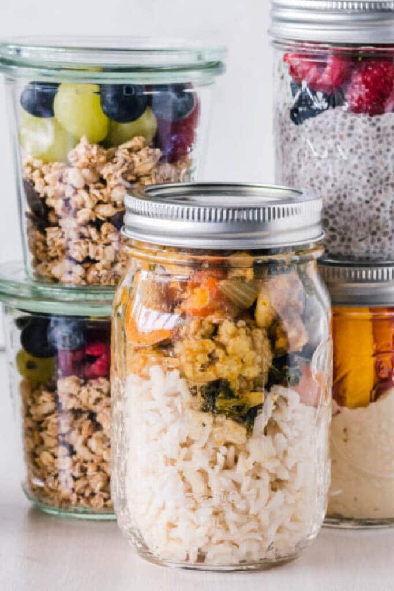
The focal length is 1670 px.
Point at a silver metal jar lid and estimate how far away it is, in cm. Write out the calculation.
Position in the image: (222, 216)
Edge pixels: (127, 213), (320, 218)
Apparent span = sqrt((320 - 127)**2 + (218 - 213)**2) = 193 px
True span ~ 6.8 cm
Distance from the camera = focal length * true span / apparent span = 1670 * 6.8 / 193 = 58.8 cm
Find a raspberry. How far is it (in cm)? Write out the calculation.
Position in the image: (319, 72)
Edge pixels: (289, 67), (348, 76)
Apparent span = sqrt((348 - 289)**2 + (76 - 67)**2) = 60 px
True span ~ 2.3 cm
Distance from the camera = focal length * true span / apparent span = 1670 * 2.3 / 60 = 64.0 cm
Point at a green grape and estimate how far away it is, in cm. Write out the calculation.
Position in the image: (81, 111)
Edge pixels: (62, 83), (101, 140)
Apparent span = sqrt((101 - 62)**2 + (140 - 83)**2) = 69 px
True span ~ 2.6 cm
Distance from the camera = focal length * true span / apparent span = 1670 * 2.6 / 69 = 62.9 cm
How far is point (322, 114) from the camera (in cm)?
63.3
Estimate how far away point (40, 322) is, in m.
0.658
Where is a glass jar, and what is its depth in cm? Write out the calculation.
Position in the image: (220, 375)
Edge pixels: (220, 567), (223, 186)
Apparent span = sqrt((223 - 220)**2 + (567 - 186)**2) = 381 px
True span ~ 13.6 cm
Distance from the camera = focal length * true span / apparent span = 1670 * 13.6 / 381 = 59.6 cm
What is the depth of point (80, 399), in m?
0.652
